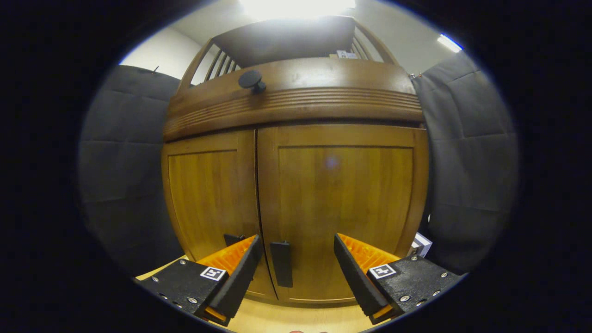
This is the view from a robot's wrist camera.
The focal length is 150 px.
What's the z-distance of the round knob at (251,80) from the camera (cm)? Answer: About 18.0cm
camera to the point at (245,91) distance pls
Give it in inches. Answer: About 8.7in
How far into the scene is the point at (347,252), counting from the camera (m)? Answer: About 0.101m
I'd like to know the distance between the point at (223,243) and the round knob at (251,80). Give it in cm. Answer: About 35.7cm
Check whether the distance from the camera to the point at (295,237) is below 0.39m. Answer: Yep
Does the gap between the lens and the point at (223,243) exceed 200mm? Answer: Yep
